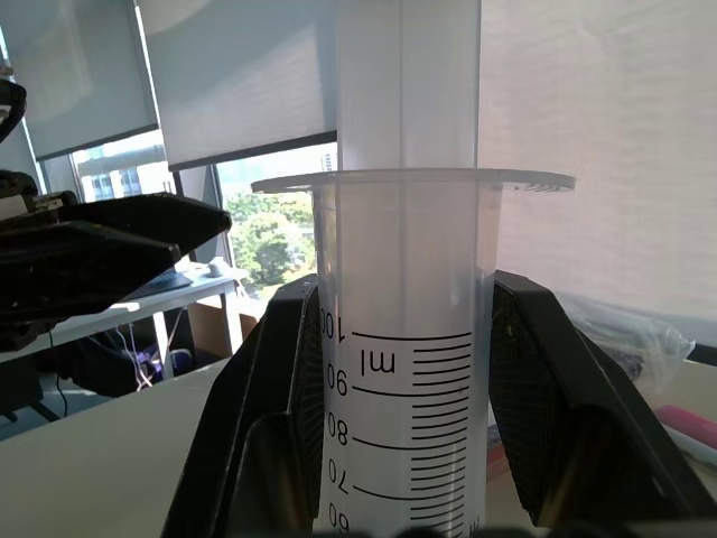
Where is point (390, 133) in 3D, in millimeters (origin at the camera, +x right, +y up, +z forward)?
(6, 24, 77)

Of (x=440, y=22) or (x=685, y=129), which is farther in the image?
(x=685, y=129)

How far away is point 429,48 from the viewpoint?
0.074m

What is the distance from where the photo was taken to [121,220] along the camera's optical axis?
182 mm

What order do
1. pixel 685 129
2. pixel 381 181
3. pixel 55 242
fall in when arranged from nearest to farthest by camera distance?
1. pixel 381 181
2. pixel 55 242
3. pixel 685 129

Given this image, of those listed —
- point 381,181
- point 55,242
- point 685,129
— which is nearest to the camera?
point 381,181

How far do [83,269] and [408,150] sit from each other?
122 millimetres

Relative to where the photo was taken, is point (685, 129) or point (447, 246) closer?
point (447, 246)

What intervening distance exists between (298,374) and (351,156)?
41mm

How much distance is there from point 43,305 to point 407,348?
0.456 feet

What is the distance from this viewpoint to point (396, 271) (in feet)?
0.249

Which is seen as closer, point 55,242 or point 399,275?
point 399,275

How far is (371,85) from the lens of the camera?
77 mm

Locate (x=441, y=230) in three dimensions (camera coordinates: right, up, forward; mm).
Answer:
(15, 7, 75)

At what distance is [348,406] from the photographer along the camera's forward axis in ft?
0.277

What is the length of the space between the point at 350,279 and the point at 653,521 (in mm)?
55

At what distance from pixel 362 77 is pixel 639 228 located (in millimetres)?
733

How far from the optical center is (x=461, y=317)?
7.9cm

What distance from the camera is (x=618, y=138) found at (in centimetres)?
66.3

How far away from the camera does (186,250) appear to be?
0.617 ft

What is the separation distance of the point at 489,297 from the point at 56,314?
153mm

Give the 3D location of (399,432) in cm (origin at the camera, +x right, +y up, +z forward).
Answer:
(0.9, -3.0, 8.1)

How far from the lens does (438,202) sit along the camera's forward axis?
0.242ft
